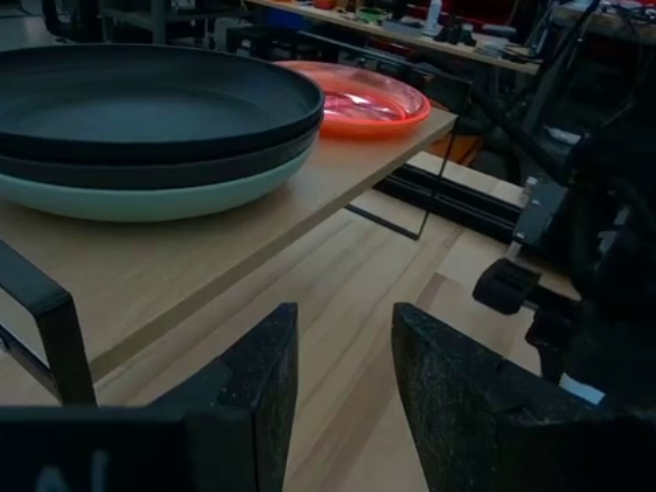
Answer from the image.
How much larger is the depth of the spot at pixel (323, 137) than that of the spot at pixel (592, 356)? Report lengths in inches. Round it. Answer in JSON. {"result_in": 4}
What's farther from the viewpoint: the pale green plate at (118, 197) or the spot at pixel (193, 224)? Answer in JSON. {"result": "spot at pixel (193, 224)"}
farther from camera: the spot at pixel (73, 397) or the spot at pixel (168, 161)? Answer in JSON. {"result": "spot at pixel (168, 161)"}
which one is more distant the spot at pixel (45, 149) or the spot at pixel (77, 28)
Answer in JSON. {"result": "spot at pixel (77, 28)"}
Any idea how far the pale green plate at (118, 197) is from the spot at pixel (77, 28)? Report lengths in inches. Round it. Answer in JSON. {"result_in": 168}
